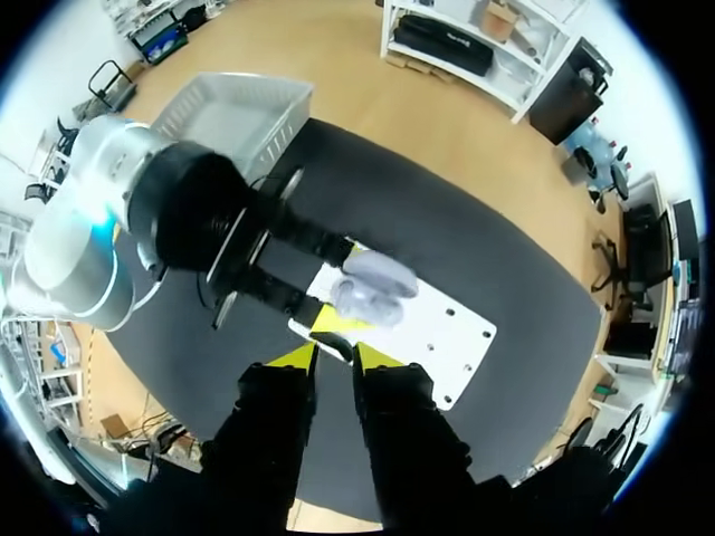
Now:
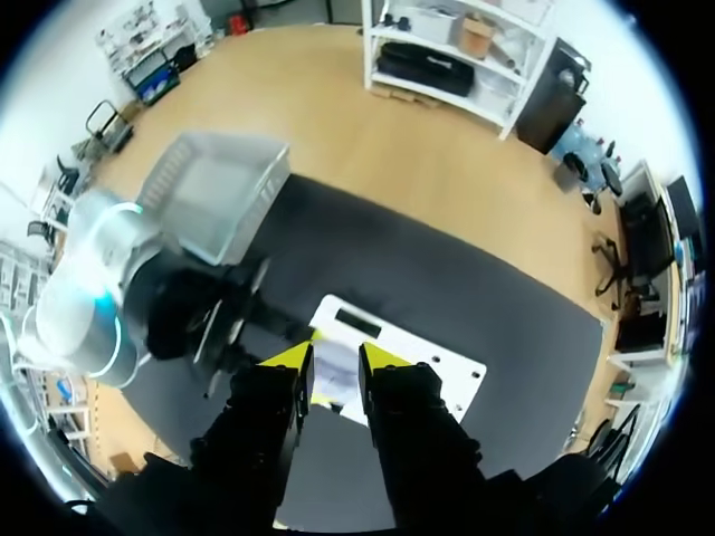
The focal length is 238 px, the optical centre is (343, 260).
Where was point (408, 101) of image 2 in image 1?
[423, 72]
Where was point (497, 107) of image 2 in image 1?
[513, 91]
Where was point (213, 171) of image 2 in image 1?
[227, 114]
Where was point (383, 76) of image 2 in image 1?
[400, 46]
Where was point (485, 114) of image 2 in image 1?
[500, 95]
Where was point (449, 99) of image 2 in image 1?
[465, 76]
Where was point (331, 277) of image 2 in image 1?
[348, 217]
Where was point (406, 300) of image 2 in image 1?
[422, 249]
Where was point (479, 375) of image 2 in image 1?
[490, 335]
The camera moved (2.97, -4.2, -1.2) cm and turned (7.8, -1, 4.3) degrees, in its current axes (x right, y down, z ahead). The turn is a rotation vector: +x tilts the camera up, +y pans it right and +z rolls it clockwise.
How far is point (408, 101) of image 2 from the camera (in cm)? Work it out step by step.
Same point in image 1: (423, 72)
Lens distortion: too large to triangulate
Depth by eye ≈ 148.4 cm
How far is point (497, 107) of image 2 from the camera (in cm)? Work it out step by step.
Same point in image 1: (513, 91)
Lens distortion: too large to triangulate
Depth by eye ≈ 117.0 cm
